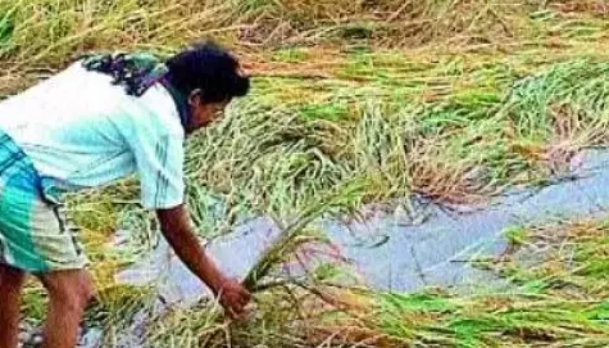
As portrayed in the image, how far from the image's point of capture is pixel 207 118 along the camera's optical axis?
3436mm

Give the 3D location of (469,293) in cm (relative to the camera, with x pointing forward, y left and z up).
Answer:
(429, -46, -33)

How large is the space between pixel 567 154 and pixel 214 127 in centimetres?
127

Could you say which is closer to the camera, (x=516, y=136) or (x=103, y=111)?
(x=103, y=111)

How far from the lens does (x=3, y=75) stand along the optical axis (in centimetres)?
586

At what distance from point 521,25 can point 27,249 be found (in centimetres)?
374

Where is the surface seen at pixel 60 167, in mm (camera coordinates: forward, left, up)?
(3360, 546, 14)

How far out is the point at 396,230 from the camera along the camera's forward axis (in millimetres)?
4924

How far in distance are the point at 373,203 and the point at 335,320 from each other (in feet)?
3.83

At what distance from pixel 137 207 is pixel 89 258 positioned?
44 cm

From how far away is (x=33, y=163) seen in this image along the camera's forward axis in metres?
3.34

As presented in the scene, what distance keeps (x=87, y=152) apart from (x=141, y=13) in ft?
9.82

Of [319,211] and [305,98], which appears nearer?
[319,211]

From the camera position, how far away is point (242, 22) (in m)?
6.55

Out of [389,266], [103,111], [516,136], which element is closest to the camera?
[103,111]

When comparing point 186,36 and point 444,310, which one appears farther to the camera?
point 186,36

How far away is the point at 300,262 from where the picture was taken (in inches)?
161

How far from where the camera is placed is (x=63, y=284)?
11.4ft

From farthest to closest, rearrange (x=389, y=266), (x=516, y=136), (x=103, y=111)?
(x=516, y=136) > (x=389, y=266) > (x=103, y=111)

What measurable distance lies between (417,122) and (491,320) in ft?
5.33

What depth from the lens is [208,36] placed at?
6371mm

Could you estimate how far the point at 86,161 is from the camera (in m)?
3.38

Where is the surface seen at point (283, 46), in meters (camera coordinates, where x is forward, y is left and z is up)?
(6.40, 0.09, 0.54)
